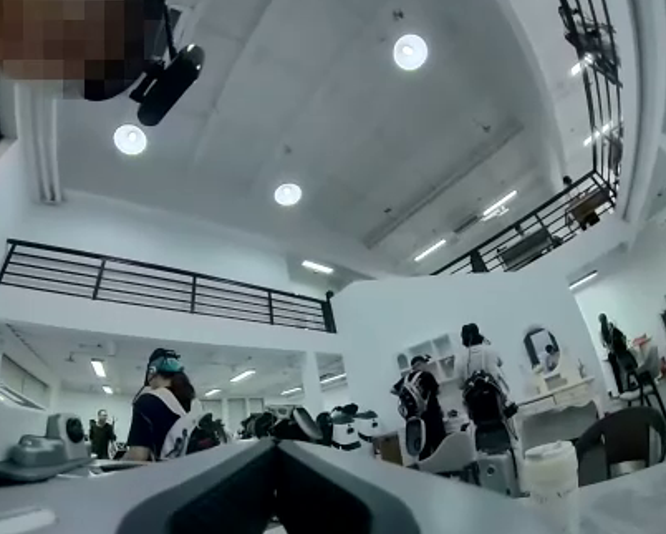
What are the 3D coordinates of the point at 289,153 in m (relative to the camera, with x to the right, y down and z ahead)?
(-0.832, -2.367, 5.072)

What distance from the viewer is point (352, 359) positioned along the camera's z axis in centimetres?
455.9

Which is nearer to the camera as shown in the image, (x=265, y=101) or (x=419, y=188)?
(x=265, y=101)

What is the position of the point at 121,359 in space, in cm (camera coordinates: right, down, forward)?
(-373.9, 152.8, 325.3)

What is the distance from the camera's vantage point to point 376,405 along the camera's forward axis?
3823mm

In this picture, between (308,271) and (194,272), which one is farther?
(308,271)

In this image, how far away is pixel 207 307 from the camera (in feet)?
12.584

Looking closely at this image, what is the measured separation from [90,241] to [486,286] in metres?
6.051

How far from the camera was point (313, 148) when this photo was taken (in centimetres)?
512.5

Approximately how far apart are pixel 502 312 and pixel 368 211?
14.843ft

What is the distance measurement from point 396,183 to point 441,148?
4.368 feet

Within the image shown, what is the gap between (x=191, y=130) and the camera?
4.041 metres

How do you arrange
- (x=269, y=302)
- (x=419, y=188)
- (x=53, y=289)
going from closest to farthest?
(x=53, y=289) < (x=269, y=302) < (x=419, y=188)

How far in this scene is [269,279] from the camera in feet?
17.123

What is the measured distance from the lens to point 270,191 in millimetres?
5670

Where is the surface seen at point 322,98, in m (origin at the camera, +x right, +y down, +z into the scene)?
(-0.087, -3.079, 4.348)

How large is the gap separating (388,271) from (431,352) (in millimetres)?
5159

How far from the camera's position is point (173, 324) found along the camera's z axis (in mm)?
3116

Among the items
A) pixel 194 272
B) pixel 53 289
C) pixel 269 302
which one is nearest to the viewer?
pixel 53 289

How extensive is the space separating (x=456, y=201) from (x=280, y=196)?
16.933 feet

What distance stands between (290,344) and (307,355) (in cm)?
41.2

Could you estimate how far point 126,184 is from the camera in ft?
12.656

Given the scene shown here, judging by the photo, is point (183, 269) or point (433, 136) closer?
point (183, 269)
